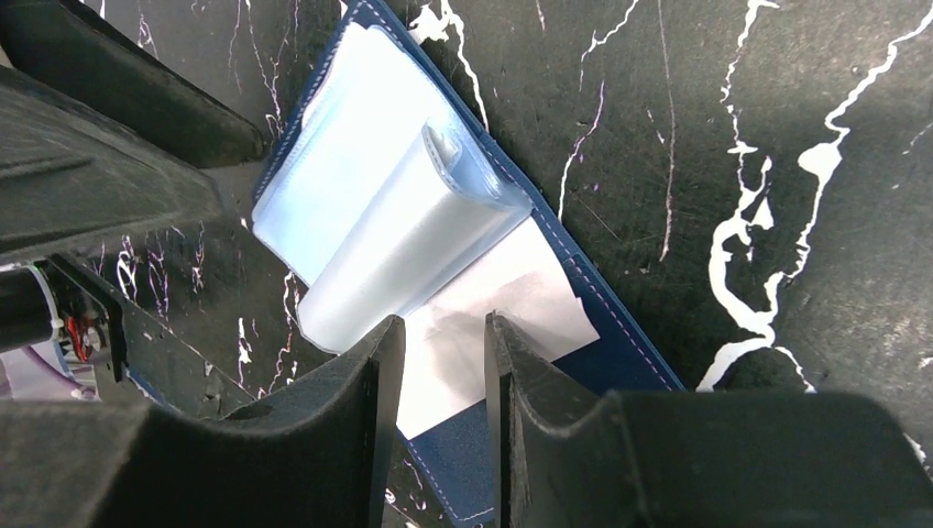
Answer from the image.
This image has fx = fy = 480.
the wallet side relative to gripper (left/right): right
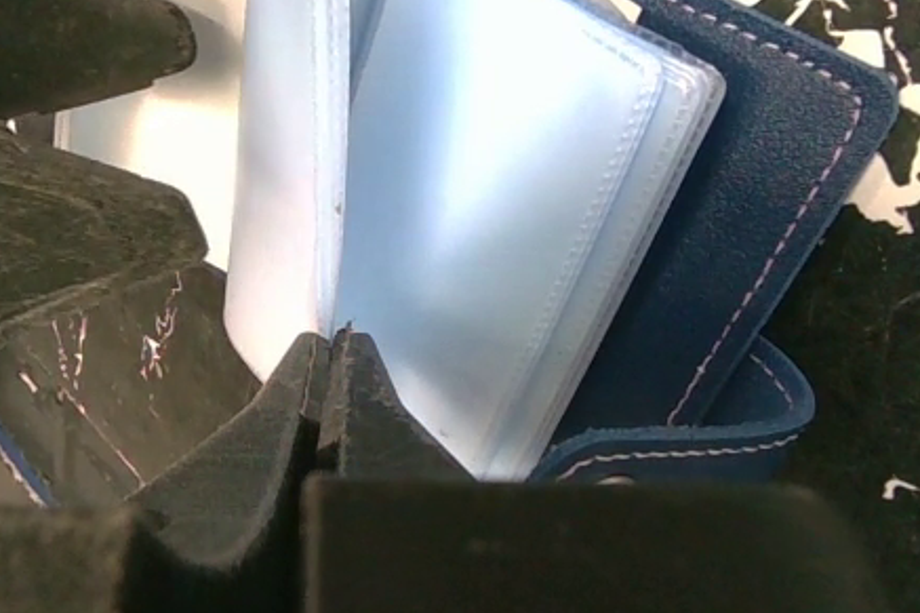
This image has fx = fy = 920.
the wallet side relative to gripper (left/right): right
